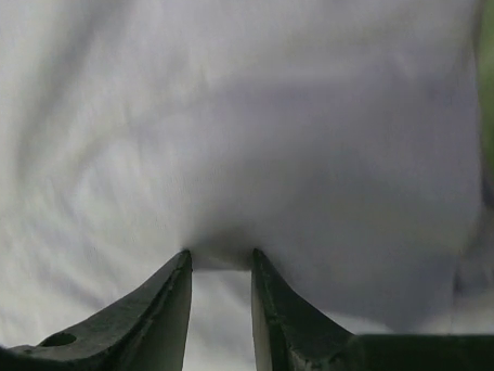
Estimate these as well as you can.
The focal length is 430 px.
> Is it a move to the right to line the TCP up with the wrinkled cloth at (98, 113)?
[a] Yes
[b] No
[b]
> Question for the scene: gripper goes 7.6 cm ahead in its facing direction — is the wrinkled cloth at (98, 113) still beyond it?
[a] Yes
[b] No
[b]
